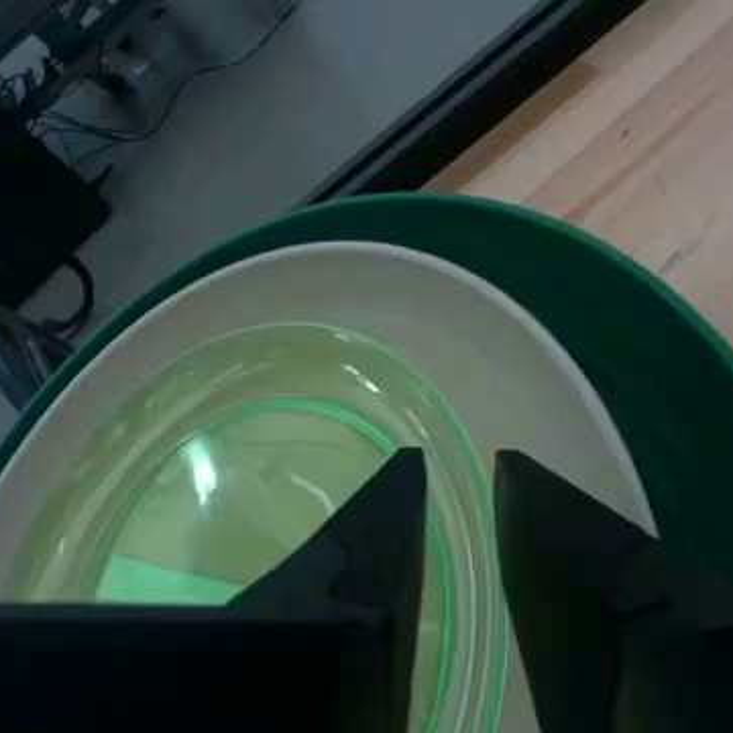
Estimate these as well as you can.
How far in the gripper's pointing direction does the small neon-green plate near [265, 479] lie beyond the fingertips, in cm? ~6.3 cm
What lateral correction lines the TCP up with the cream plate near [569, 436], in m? right 0.019 m
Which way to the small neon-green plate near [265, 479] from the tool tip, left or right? left
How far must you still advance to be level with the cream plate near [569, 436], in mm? ~14 mm
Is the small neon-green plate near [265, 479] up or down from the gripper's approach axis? down
